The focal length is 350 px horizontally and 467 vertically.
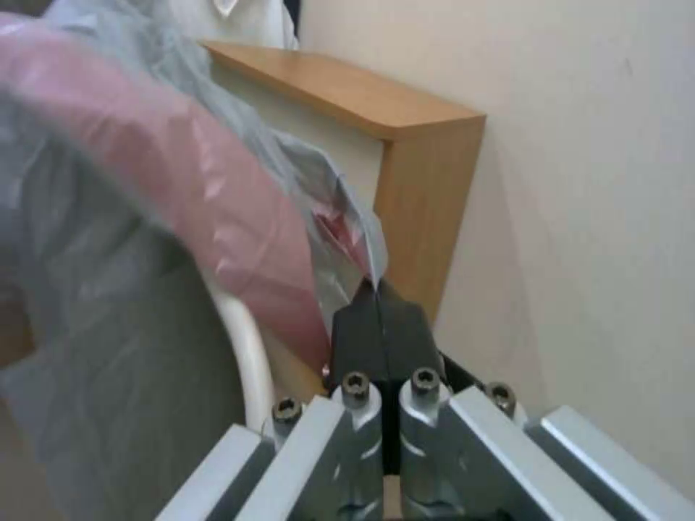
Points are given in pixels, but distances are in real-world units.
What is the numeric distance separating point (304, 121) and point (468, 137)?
0.285 metres

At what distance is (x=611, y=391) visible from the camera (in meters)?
0.600

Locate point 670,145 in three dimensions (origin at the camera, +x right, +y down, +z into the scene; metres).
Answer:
(0.456, -0.126, 0.494)

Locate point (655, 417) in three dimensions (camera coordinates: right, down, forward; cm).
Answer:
(50.2, 18.9, 57.0)

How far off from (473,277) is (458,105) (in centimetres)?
25.2

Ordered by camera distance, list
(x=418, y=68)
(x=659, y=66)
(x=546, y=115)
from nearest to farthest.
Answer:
(x=659, y=66)
(x=546, y=115)
(x=418, y=68)

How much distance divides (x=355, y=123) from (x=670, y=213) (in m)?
0.478

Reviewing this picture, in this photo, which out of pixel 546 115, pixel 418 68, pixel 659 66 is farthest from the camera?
pixel 418 68

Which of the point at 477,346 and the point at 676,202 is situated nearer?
the point at 676,202

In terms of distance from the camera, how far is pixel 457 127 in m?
0.527

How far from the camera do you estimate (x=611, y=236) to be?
21.85 inches

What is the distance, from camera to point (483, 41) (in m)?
0.607

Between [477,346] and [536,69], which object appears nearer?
[536,69]

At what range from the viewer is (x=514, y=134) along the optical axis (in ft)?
1.998

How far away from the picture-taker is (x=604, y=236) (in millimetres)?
561

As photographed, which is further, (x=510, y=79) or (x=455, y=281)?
(x=455, y=281)

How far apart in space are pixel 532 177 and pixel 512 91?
11.5 cm

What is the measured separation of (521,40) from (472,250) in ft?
0.939

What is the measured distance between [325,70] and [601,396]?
643 millimetres

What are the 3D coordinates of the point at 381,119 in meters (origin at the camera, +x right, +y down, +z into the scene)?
(0.038, -0.122, 0.397)

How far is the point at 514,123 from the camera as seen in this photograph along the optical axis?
605 mm

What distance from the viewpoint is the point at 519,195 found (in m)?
0.625

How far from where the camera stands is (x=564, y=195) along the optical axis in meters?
0.582
